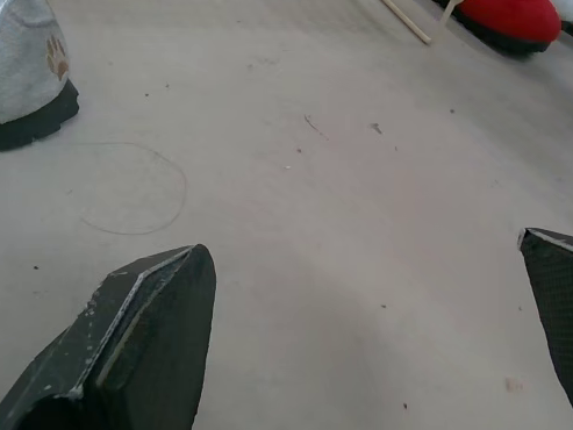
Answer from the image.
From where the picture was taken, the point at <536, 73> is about 0.343 meters away.
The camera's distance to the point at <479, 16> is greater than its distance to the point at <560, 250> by 0.273 meters.
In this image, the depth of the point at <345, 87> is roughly 0.255 meters.
